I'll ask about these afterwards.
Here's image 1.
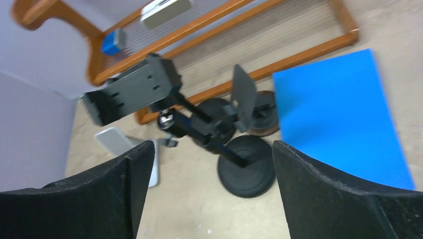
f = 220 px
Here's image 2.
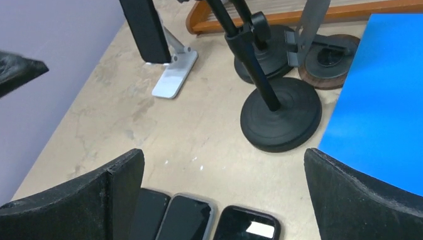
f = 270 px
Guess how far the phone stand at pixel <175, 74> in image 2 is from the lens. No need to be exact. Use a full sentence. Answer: The camera sees the phone stand at pixel <175, 74> in image 2 at a depth of 532 mm.
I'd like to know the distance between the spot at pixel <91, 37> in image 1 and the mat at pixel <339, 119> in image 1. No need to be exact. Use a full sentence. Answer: The mat at pixel <339, 119> in image 1 lies at a distance from the spot at pixel <91, 37> in image 1 of about 512 mm.
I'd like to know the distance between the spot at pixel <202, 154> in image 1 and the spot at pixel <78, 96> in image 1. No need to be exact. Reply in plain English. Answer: Straight-line distance, the spot at pixel <202, 154> in image 1 to the spot at pixel <78, 96> in image 1: 596 mm.
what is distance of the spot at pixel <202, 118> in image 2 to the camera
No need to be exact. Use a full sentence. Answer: The camera is separated from the spot at pixel <202, 118> in image 2 by 449 mm.
